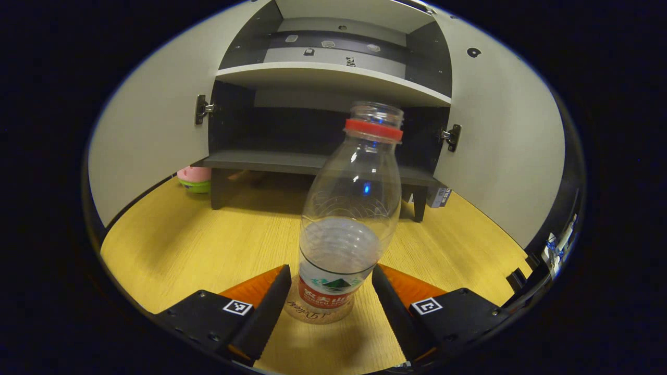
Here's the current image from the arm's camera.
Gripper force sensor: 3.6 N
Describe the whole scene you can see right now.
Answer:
A transparent plastic bottle with a red ring around its neck stands on a light wood-look surface between my gripper fingers. Behind it is an open cabinet with dark insides, pale shelf edges and its doors swung out to both sides. The view is a round fisheye image with black around the edges.
distance from camera to the surface at <307, 295>? Measure in cm. Just the number.
Answer:
11.8
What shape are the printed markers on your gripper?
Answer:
They are square.
Estimate depth: the point located at <439, 196>. Measure in cm. Just the number.
Answer:
40.0
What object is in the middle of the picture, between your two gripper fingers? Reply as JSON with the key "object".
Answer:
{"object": "clear plastic bottle"}
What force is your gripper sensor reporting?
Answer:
3.6 N
